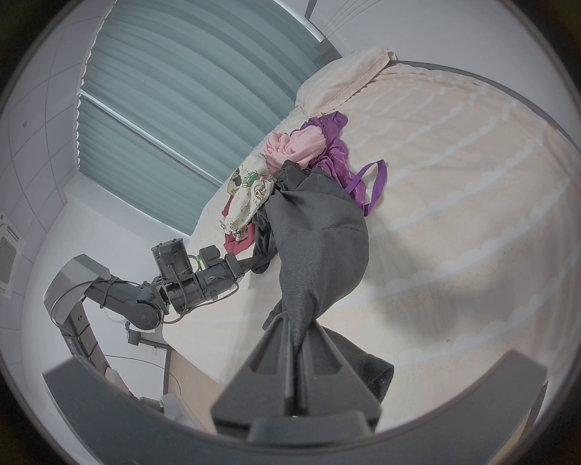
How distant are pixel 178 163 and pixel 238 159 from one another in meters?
0.79

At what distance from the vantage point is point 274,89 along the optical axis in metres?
1.08

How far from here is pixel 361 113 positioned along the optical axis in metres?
0.36

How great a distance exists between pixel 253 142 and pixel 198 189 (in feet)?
3.45

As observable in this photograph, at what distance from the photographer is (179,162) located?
5.170 feet

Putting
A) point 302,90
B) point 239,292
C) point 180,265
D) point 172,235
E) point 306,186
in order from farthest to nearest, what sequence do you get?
point 172,235
point 302,90
point 239,292
point 306,186
point 180,265

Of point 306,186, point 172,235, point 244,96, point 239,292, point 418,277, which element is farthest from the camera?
point 172,235

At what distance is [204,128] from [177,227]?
204.0 cm

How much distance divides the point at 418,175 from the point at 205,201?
2.45m

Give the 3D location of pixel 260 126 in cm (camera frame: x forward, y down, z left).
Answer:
(135.4, -105.2, 28.5)

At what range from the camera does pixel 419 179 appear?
0.603ft

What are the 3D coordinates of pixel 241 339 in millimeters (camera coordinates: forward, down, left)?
(294, 233, 105)

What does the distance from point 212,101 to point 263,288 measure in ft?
5.55

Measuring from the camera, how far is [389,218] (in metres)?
0.20

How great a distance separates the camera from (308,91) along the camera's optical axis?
0.54 metres

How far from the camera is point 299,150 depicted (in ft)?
1.13

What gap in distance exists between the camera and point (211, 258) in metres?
0.27

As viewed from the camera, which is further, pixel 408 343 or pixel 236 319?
pixel 236 319

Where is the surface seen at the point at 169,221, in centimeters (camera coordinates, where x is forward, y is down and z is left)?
(244.3, -21.2, 222.5)

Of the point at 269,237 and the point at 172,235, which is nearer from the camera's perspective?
the point at 269,237

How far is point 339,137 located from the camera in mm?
374

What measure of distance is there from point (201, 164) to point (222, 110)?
70.6 cm
